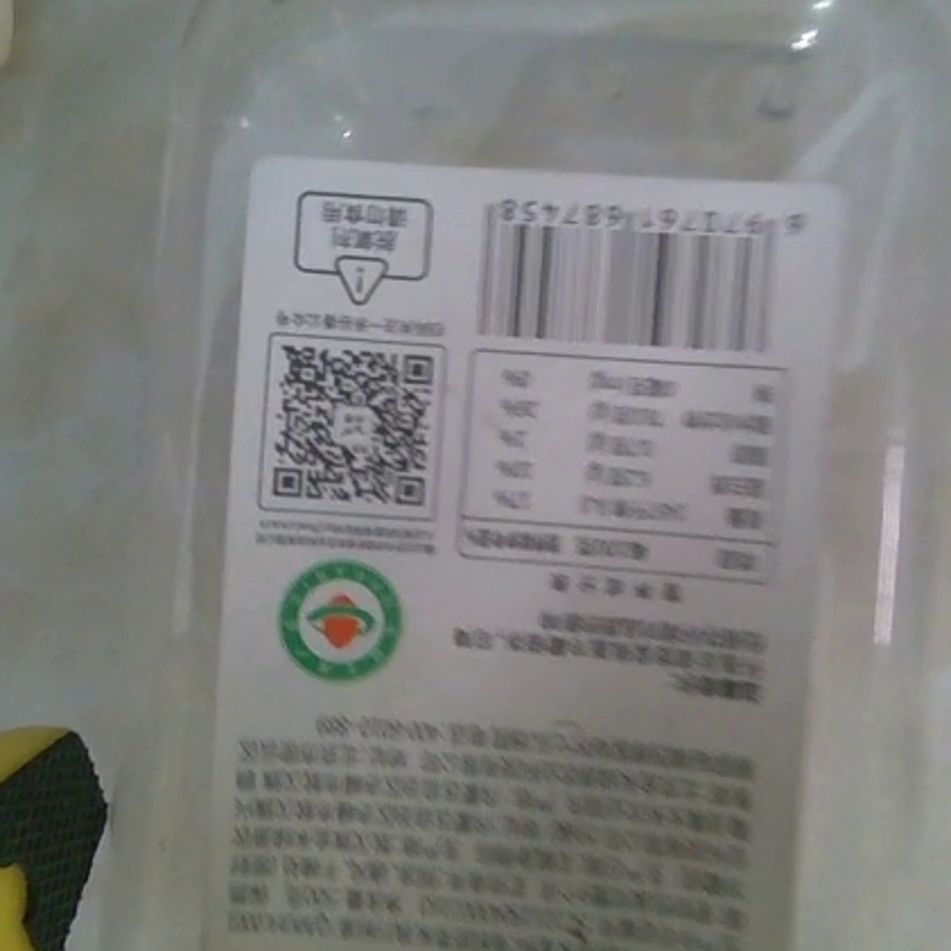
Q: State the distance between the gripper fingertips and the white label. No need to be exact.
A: 3cm.
